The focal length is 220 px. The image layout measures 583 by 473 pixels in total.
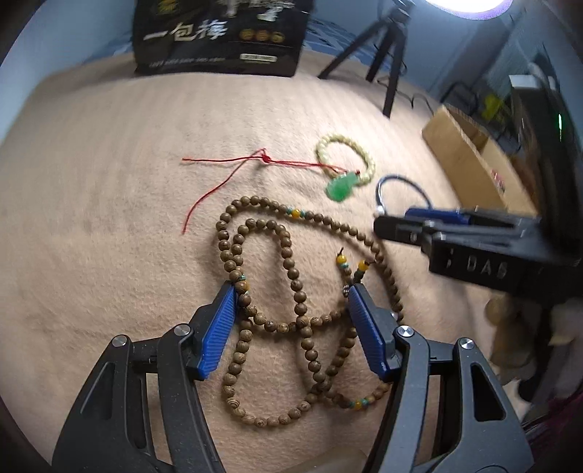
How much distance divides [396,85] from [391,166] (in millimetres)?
164

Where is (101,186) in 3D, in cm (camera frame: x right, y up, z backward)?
(-14.6, 3.3, -12.4)

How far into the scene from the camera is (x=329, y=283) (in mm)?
136

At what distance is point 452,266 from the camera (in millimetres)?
82

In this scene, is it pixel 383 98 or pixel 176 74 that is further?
pixel 383 98

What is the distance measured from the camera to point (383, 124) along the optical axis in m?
0.261

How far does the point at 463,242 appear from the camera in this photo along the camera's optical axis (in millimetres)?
78

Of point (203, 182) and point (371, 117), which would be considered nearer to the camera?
point (203, 182)

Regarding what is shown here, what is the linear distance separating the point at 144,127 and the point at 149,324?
17.0 centimetres

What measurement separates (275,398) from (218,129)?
0.206m

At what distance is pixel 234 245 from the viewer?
0.419 feet

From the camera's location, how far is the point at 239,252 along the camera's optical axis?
12.8cm

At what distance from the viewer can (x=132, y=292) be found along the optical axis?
10.2 cm

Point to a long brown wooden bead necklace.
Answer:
(292, 277)

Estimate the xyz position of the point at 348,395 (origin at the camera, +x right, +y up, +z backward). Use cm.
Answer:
(3.4, -9.9, -10.3)

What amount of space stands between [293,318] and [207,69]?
12.15 inches

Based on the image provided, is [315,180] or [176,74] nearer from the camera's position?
[315,180]

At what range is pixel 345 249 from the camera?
0.150 metres
